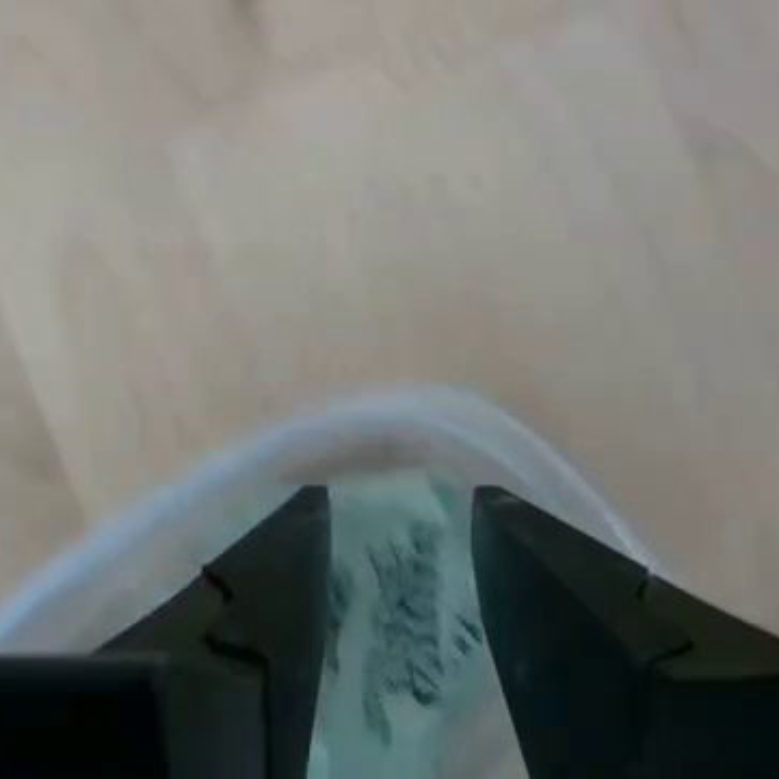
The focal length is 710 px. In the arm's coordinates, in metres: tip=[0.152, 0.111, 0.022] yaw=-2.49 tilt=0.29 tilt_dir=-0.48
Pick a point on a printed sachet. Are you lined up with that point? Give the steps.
Printed sachet: at (394, 615)
Where the gripper would land: (403, 473)
Gap right in the image ≈ -0.001 m
Gap up in the image ≈ -0.027 m
Image right, in the arm's axes = (cos(yaw), sin(yaw)) = (cos(-2.49), sin(-2.49)) = (-0.795, -0.606)
Image up, in the arm's axes = (-sin(yaw), cos(yaw)) = (0.606, -0.795)
Move = gap right * image right + gap up * image up = -0.001 * (-0.795, -0.606) + (-0.027) * (0.606, -0.795) = (-0.016, 0.022) m
Goal = tip + move = (0.152, 0.111) + (-0.016, 0.022) = (0.136, 0.133) m
Length of the move = sqrt((-0.016)^2 + 0.022^2) = 0.027 m
Lined up (within 0.02 m)? 0.027 >= 0.02, so no
